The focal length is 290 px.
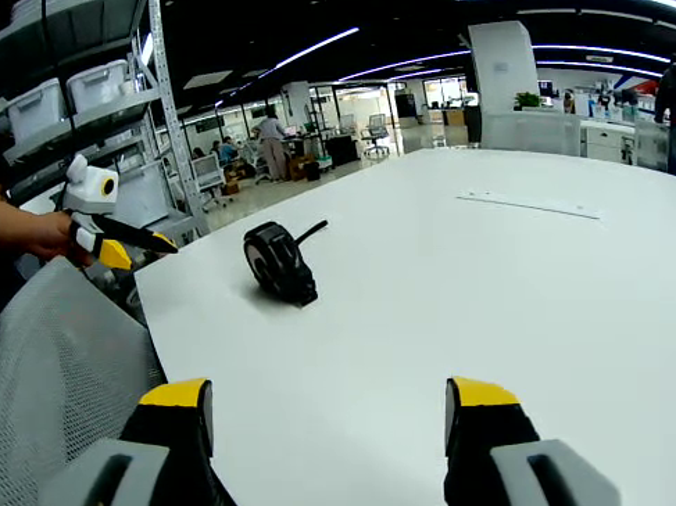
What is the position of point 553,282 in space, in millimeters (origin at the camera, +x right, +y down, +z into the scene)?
(239, 34, 261)

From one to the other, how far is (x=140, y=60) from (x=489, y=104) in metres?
4.976

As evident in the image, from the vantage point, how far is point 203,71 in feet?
13.399

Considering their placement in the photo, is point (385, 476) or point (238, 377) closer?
point (385, 476)

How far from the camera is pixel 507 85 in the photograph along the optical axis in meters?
3.761

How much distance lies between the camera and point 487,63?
3.767 m

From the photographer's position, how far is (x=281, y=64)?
4.640 m

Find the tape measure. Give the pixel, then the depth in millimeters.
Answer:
[281,259], 324 millimeters

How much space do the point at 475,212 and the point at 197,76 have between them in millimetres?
5452

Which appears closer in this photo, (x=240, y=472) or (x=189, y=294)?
(x=240, y=472)

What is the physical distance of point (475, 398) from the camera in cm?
11.5

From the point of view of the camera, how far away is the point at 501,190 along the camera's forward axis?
21.48 inches

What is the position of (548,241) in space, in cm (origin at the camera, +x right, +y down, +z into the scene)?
(29.6, -1.3, 33.4)

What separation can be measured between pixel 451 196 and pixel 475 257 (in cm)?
26.3

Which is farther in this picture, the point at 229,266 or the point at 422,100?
the point at 422,100

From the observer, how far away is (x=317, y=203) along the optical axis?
713mm

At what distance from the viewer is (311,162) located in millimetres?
4601

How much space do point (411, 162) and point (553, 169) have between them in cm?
47.8
